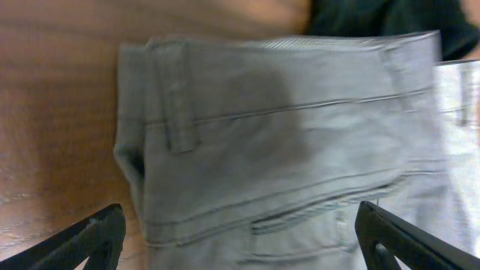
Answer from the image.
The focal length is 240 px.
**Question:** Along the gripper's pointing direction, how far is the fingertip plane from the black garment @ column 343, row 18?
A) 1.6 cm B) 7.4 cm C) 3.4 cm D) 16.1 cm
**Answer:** D

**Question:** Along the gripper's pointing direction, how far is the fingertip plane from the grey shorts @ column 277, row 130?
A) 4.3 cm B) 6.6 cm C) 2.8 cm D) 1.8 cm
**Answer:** B

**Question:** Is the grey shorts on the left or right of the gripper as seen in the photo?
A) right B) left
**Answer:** A

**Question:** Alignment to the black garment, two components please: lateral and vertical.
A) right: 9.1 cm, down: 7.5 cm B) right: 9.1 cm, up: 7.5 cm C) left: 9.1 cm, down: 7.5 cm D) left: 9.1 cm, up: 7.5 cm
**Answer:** B

